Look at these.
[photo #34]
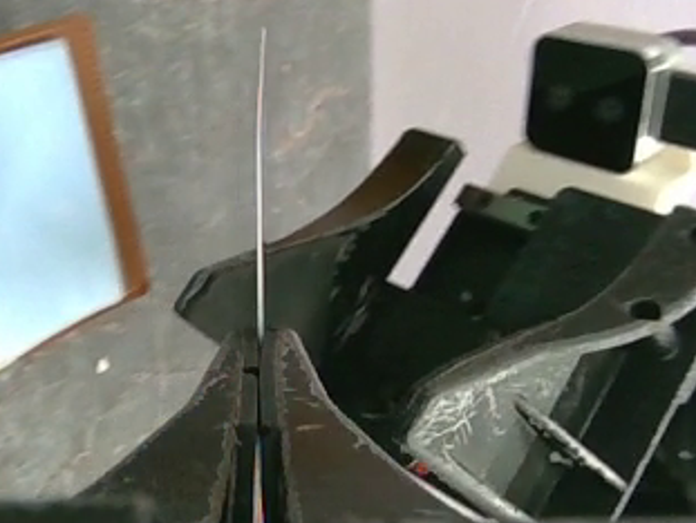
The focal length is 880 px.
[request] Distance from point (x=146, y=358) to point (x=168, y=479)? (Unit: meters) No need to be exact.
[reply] Approximately 0.33 meters
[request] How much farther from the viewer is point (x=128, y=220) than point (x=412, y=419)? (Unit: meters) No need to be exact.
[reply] Approximately 0.13 meters
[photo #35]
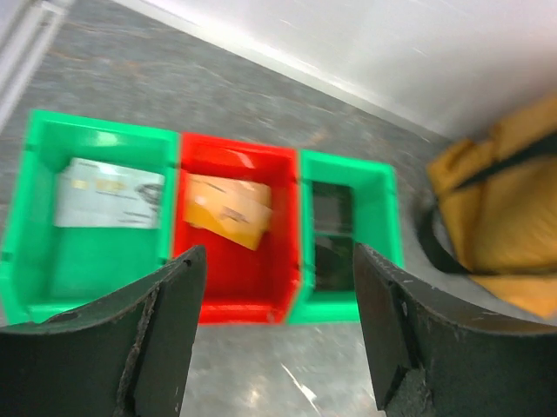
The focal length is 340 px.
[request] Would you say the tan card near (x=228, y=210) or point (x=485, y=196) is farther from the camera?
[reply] Point (x=485, y=196)
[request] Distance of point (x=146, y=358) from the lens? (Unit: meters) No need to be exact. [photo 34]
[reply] Approximately 0.40 meters
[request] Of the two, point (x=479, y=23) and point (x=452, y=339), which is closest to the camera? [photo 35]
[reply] Point (x=452, y=339)
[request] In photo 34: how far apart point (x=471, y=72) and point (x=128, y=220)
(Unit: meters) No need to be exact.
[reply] Approximately 0.57 meters
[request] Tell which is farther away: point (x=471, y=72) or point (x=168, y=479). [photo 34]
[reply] Point (x=471, y=72)
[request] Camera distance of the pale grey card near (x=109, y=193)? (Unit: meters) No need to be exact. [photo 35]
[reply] Approximately 0.34 meters
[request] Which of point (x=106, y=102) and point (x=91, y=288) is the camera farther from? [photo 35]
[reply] Point (x=106, y=102)
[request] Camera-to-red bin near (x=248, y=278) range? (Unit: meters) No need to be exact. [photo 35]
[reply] Approximately 0.39 meters
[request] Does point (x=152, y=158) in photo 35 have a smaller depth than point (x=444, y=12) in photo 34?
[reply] Yes
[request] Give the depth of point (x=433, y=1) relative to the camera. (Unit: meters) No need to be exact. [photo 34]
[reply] Approximately 0.82 meters
